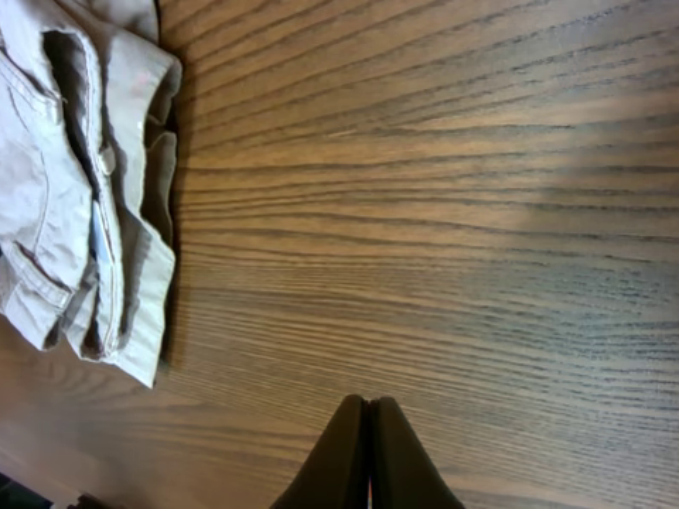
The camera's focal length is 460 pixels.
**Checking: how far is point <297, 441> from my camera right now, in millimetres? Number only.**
281

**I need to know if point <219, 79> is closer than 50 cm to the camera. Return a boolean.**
true

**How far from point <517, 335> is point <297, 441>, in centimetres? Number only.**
16.4

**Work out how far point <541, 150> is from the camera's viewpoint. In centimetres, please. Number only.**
14.5

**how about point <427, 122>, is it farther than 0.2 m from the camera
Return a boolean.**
false

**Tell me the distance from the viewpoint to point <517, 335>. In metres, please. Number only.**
0.175

